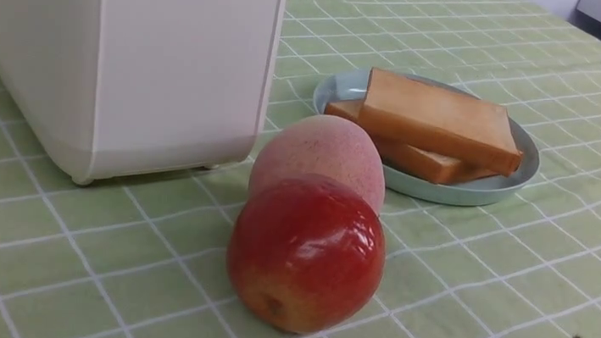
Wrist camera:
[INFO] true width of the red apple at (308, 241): 7 centimetres
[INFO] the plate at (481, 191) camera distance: 52 centimetres
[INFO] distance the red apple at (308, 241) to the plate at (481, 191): 21 centimetres
